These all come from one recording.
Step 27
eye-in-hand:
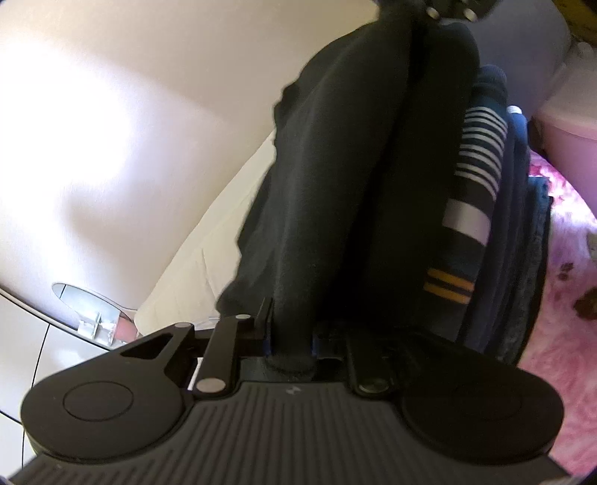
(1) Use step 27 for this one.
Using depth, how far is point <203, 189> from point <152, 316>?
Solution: Just about 0.628 m.
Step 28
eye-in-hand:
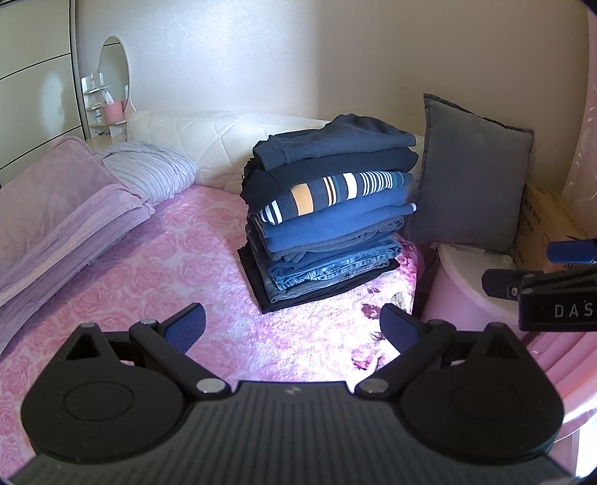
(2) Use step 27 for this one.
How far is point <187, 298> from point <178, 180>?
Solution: roughly 0.398 m
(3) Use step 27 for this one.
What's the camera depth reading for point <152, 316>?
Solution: 1.069 m, roughly.
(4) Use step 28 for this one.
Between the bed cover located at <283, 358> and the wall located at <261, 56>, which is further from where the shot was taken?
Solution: The wall is further.
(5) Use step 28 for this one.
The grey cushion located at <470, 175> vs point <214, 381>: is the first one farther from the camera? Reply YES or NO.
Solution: YES
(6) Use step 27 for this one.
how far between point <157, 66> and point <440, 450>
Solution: About 0.827 m.
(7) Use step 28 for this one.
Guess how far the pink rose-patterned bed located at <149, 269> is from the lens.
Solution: Its depth is about 0.738 m.
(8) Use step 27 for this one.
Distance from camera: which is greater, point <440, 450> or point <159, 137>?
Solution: The farther one is point <159, 137>.
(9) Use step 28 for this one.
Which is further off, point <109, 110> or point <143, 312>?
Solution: Point <109, 110>, it's more distant.
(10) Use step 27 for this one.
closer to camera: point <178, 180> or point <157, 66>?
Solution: That's point <157, 66>.
